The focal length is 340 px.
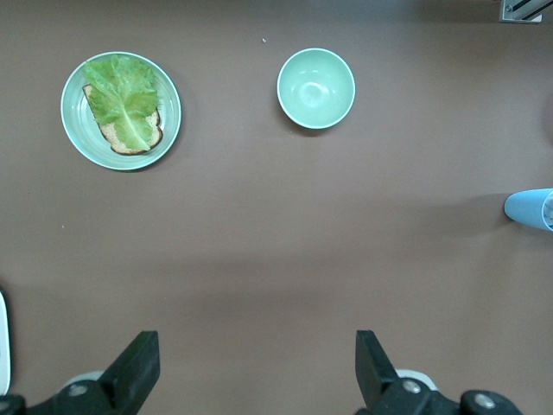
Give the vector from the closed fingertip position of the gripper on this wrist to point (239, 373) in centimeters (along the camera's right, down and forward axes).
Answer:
(-6.7, 25.4, 48.7)

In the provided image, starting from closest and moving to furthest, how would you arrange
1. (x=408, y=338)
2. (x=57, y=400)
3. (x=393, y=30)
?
(x=57, y=400)
(x=393, y=30)
(x=408, y=338)

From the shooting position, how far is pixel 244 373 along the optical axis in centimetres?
65.3

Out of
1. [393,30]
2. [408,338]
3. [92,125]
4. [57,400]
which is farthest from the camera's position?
[408,338]

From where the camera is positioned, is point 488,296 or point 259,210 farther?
point 488,296

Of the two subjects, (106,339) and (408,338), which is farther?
(408,338)

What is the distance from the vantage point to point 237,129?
24.07 inches

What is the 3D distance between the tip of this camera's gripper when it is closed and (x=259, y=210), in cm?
46.8

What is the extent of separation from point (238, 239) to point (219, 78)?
296mm

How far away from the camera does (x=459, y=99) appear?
0.643m

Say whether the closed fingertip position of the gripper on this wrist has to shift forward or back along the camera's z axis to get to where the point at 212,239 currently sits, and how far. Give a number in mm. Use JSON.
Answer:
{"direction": "forward", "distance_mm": 460}

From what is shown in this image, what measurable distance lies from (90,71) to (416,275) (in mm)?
696

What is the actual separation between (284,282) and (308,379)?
0.673 feet

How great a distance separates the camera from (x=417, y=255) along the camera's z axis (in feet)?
2.175

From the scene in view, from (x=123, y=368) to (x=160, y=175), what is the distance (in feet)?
1.731

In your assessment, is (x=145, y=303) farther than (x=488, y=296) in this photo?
No

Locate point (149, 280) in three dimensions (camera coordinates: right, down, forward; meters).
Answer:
(-0.242, 0.129, 0.621)

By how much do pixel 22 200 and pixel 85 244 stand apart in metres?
0.130

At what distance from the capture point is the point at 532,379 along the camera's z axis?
710 mm

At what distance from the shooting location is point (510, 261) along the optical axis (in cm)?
68.2

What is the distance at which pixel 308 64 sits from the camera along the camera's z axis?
587mm

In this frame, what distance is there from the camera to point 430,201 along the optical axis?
2.151 ft

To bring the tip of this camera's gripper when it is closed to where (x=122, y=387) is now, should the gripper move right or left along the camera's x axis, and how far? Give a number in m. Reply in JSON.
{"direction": "left", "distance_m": 0.045}

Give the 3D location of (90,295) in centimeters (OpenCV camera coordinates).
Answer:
(-34.9, 15.5, 61.4)

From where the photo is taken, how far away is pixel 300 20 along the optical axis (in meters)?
0.604

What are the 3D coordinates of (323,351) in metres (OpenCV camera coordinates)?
(0.088, 0.278, 0.663)

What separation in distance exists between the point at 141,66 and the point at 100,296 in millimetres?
418
